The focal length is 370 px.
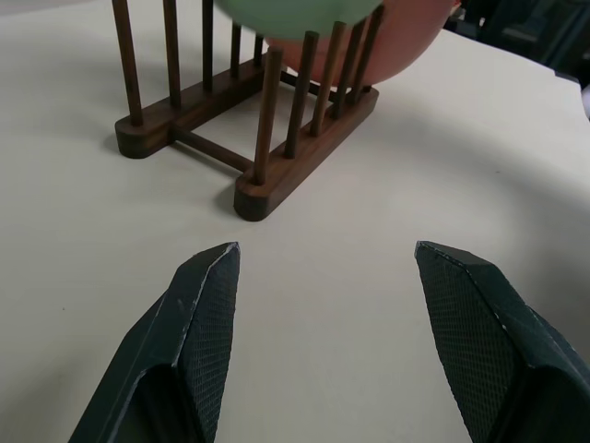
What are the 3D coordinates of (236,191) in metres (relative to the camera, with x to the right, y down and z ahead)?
(-0.033, -0.018, 0.208)

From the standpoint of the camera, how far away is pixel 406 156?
30.3 centimetres

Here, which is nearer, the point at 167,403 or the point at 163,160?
the point at 167,403

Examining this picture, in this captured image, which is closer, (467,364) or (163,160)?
(467,364)

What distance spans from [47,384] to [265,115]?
0.146 metres

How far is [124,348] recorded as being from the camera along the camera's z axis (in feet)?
0.204

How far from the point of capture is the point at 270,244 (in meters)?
0.206

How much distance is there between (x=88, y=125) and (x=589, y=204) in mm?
399

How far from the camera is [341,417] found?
14.0cm

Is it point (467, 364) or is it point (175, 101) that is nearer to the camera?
point (467, 364)

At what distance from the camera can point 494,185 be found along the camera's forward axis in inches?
11.66

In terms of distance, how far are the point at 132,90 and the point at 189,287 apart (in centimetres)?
18.9

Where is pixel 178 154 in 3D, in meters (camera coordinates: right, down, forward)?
(-0.080, -0.047, 0.249)

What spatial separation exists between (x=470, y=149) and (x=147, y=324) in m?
0.339

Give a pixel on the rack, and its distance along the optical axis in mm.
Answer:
(295,170), 233 mm

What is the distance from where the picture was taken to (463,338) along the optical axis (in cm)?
7.6

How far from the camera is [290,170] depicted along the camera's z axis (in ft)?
0.753

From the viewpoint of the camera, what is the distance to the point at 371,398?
14.6 centimetres
